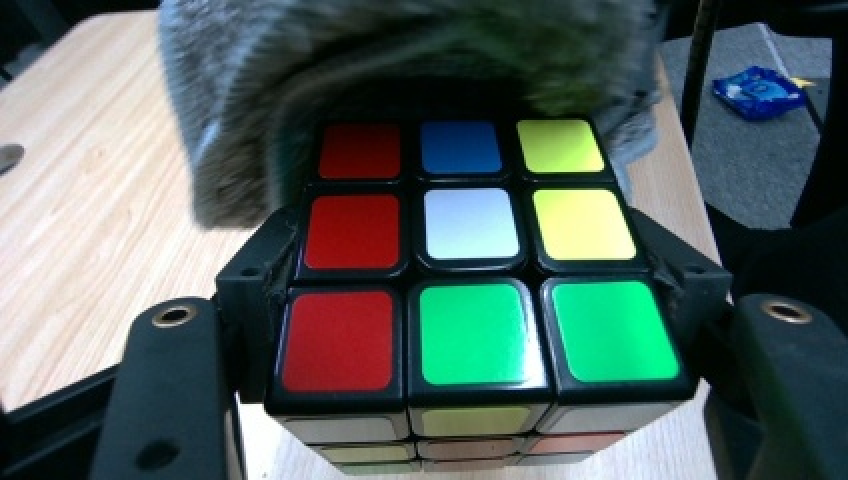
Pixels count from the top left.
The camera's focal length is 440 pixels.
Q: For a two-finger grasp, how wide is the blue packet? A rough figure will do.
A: The physical width of the blue packet comes out to 175 mm.
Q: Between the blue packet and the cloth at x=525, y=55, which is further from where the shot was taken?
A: Looking at the cloth at x=525, y=55 and the blue packet, the one further back is the blue packet.
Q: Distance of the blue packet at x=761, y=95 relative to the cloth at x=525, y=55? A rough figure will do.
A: The distance separating the cloth at x=525, y=55 and the blue packet at x=761, y=95 is roughly 1428 mm.
